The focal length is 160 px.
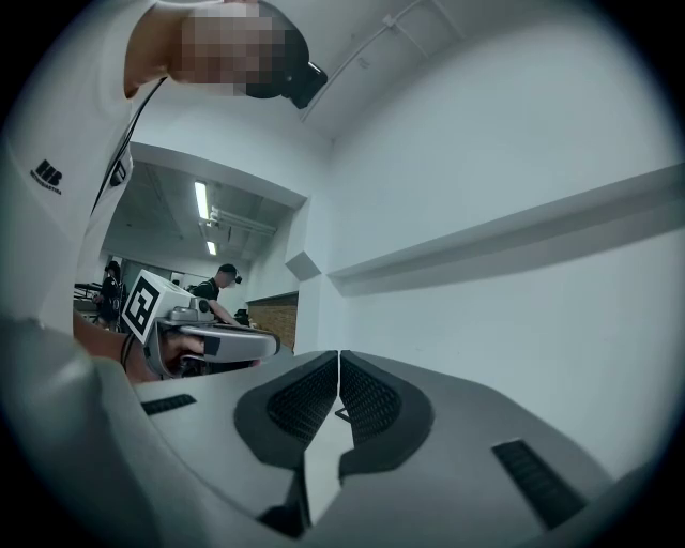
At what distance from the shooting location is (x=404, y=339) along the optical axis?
71.6 cm

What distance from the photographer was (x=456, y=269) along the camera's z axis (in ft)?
1.91

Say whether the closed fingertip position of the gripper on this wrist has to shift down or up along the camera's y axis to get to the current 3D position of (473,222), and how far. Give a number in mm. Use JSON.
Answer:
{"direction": "up", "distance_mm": 208}

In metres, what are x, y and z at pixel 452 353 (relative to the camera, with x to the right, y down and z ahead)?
(0.448, 0.342, 0.523)

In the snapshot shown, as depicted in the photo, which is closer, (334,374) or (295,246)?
(334,374)

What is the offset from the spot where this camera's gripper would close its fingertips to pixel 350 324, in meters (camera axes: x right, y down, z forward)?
(0.072, 0.324, 0.935)

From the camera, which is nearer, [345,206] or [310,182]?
[345,206]

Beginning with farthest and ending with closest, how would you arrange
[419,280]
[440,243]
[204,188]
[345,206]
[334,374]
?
[204,188]
[345,206]
[419,280]
[440,243]
[334,374]

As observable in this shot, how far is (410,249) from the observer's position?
648 mm

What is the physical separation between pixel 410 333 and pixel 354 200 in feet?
2.87

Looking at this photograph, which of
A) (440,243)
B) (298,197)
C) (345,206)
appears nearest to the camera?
(440,243)

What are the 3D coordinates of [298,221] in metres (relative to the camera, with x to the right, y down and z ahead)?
(-0.388, -0.435, 1.399)

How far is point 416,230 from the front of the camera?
24.23 inches

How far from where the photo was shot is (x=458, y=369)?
1.585 feet

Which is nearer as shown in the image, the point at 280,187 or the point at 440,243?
the point at 440,243

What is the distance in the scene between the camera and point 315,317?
42.18 inches

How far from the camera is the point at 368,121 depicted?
117.1 centimetres

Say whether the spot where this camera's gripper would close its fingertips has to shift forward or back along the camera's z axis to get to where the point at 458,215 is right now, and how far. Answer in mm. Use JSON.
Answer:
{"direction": "forward", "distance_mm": 370}

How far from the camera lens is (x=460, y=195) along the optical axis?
0.48 meters

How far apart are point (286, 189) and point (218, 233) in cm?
360.7

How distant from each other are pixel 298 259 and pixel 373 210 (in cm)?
66.8

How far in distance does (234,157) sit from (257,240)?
3135mm

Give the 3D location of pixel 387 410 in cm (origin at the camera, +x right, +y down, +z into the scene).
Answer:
(2.2, 6.5, 5.8)

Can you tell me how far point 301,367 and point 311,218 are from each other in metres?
1.24

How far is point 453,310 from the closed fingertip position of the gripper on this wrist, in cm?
66.1

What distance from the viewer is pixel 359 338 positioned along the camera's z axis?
955 millimetres

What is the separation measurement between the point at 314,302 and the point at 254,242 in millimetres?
3729
